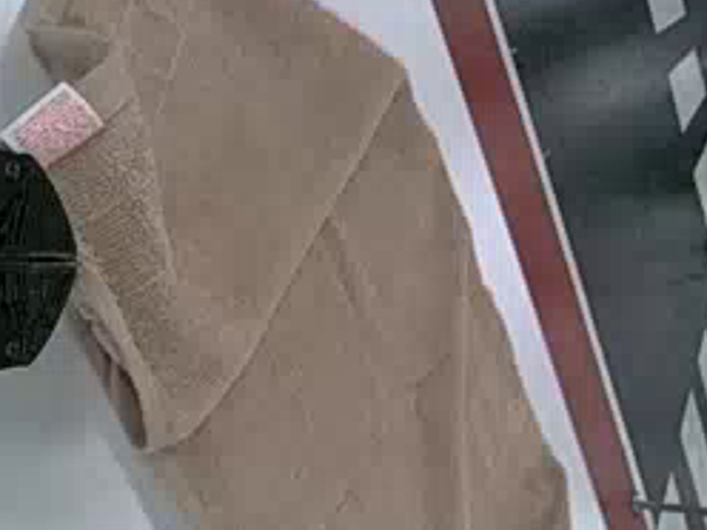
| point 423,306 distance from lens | 42.3 centimeters |
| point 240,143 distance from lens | 32.1 centimeters |
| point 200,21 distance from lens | 31.4 centimeters |
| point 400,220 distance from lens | 42.7 centimeters |
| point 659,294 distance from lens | 437.3 centimeters |
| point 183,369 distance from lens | 26.2 centimeters |
